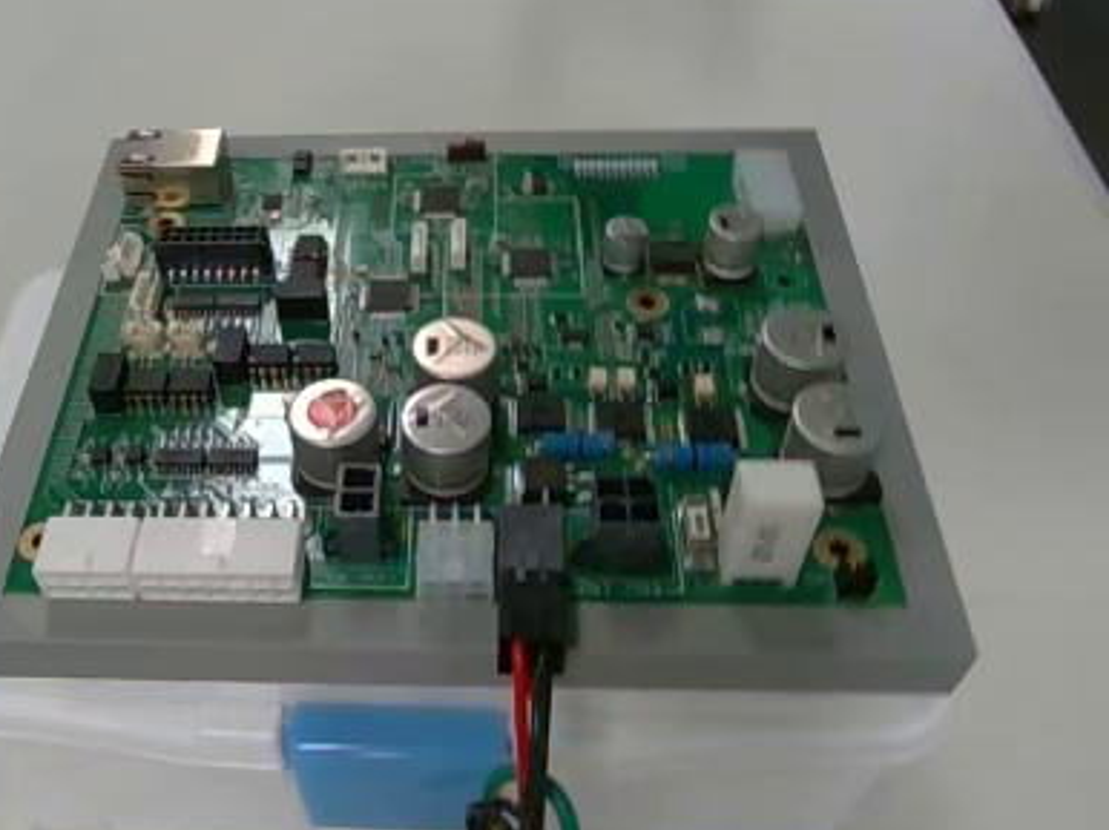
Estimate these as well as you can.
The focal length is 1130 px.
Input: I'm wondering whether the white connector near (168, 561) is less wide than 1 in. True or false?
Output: True.
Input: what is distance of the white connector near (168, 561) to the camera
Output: Around 8.3 in.
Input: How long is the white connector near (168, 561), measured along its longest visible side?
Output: Around 1.3 in.
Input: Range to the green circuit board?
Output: Around 10.7 in.
